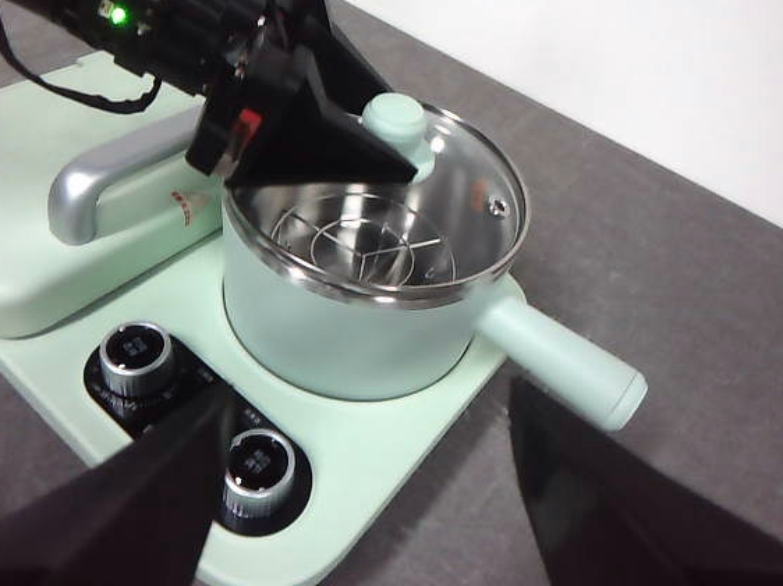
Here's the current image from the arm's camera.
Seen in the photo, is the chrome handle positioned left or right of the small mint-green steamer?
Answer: left
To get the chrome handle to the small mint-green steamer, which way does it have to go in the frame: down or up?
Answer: down
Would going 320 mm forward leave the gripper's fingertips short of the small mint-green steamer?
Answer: No.
